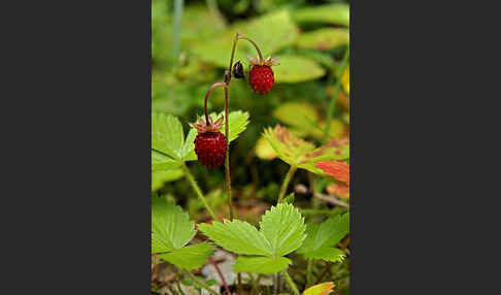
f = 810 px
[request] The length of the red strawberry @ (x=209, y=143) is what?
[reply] 0.017 m
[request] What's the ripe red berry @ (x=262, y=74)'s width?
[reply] 0.009 m
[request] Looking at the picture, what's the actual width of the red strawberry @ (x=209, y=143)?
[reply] 0.011 m
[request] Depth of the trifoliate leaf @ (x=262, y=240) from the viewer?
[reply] 0.276 m
